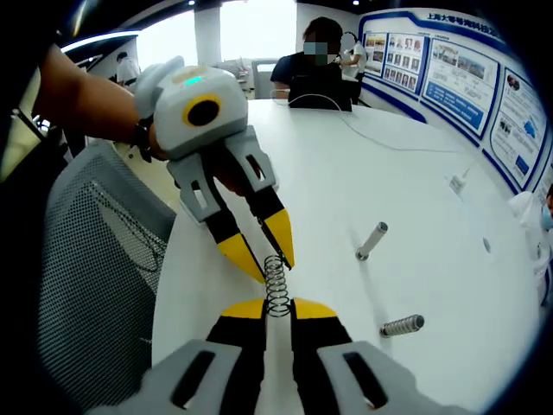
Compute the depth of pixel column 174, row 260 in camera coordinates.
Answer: 191 mm
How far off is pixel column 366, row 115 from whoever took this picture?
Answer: 545 mm
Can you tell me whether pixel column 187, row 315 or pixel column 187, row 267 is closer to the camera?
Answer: pixel column 187, row 315
